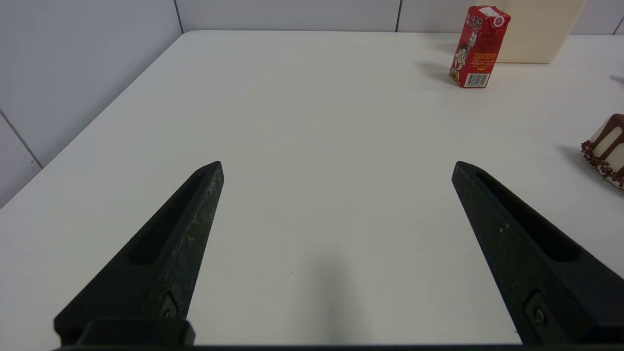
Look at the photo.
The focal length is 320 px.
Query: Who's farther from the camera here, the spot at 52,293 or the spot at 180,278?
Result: spot at 52,293
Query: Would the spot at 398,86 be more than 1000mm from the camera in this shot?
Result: Nope
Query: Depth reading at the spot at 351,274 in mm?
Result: 201
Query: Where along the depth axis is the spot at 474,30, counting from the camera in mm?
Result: 372
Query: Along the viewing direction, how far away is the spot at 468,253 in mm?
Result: 212
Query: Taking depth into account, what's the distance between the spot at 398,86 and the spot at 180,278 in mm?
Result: 384
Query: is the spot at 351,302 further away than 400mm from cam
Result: Nope
